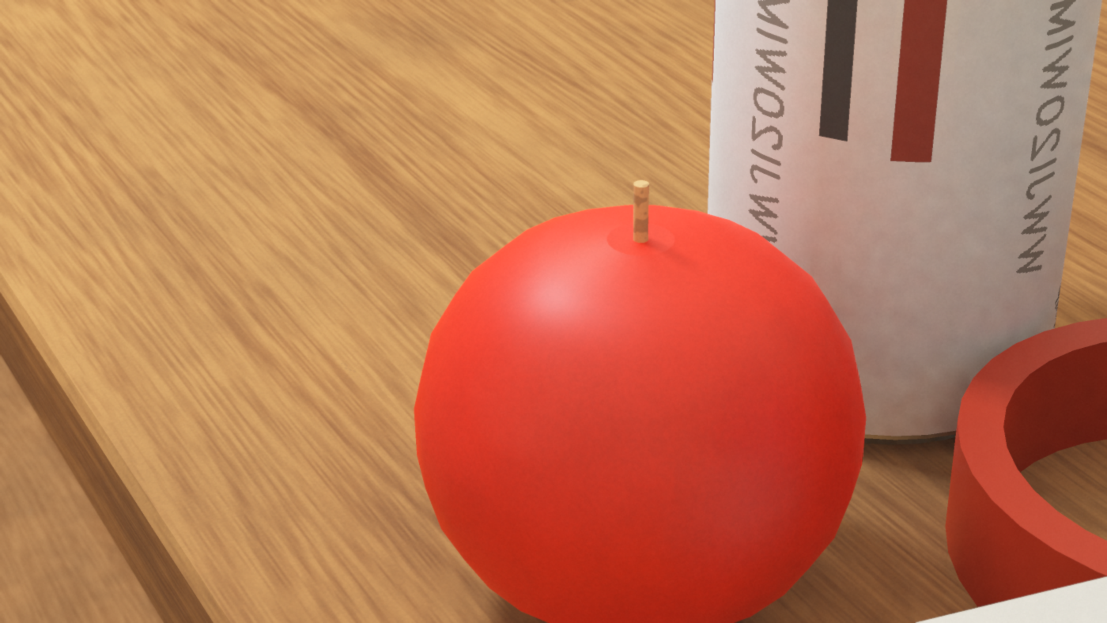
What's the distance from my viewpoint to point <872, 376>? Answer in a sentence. I'd estimate 0.37 m.
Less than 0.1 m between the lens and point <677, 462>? No
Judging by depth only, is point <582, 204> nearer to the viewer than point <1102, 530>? No
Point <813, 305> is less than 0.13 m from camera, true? No
